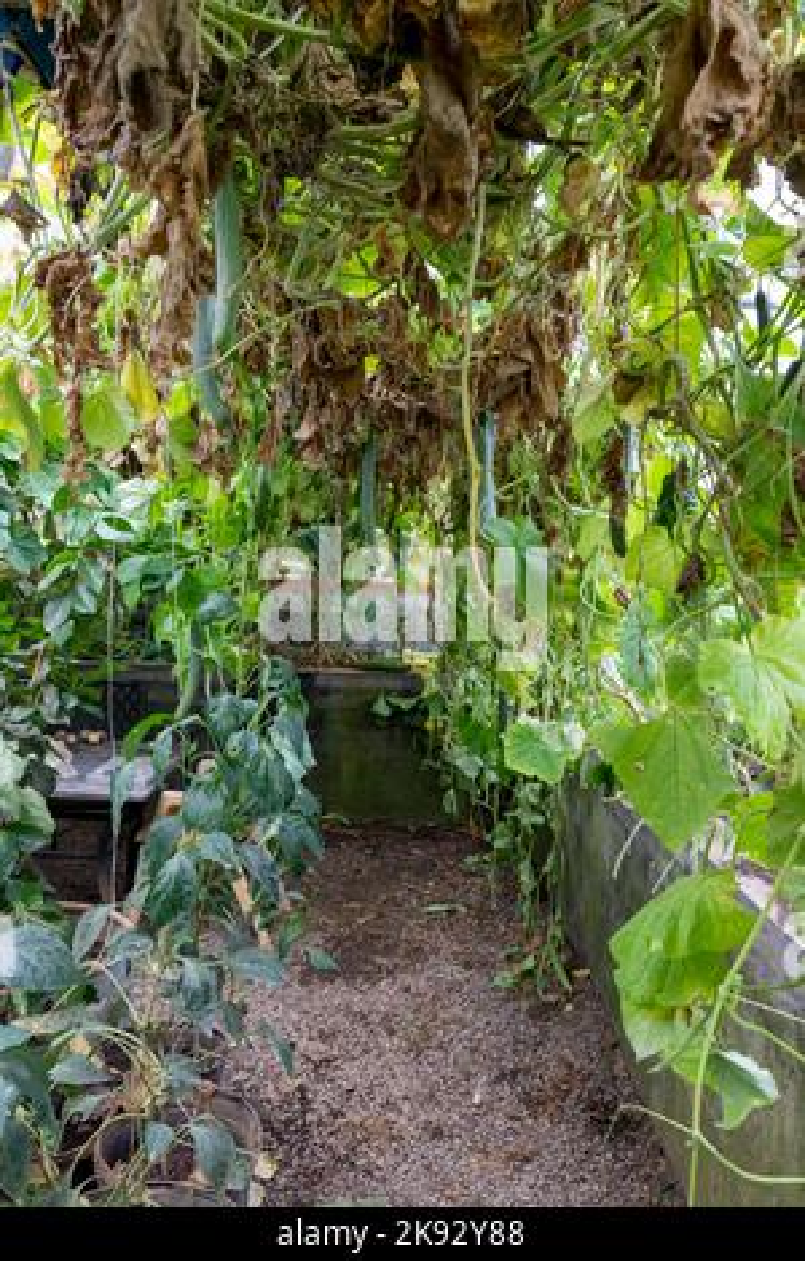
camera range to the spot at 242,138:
2.8 m
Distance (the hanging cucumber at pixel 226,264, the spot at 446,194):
0.5 m
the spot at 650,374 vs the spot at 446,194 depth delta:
0.7 m
